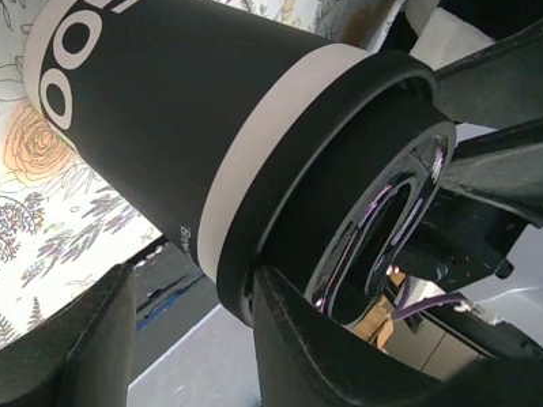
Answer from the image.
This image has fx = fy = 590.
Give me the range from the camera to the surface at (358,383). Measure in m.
0.075 m
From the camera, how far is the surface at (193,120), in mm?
146 mm
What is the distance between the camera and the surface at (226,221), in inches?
5.5 in
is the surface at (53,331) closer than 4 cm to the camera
no
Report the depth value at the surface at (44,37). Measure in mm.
182 mm
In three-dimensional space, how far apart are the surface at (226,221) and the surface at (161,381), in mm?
354 mm
